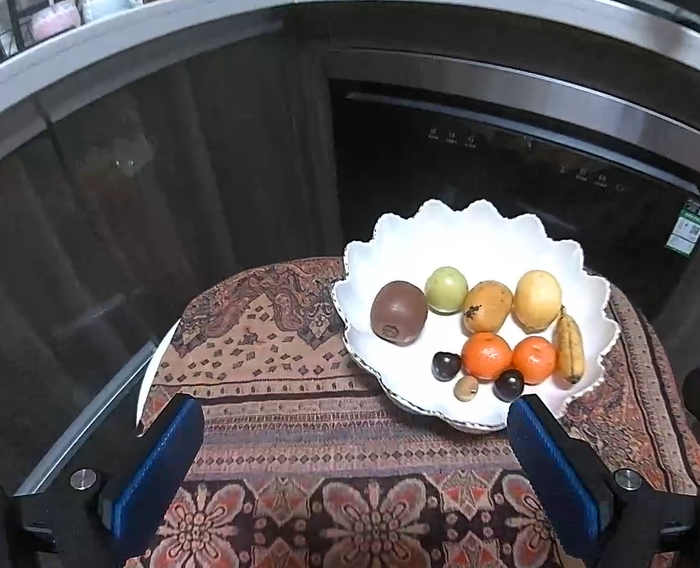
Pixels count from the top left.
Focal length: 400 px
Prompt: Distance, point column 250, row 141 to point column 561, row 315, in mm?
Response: 464 millimeters

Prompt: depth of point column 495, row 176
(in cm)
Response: 52.2 centimeters

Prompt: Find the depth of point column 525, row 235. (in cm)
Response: 43.7 centimeters

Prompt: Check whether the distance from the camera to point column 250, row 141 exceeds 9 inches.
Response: Yes

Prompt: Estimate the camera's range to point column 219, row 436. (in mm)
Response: 335 millimeters

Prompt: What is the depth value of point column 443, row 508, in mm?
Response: 282 millimeters

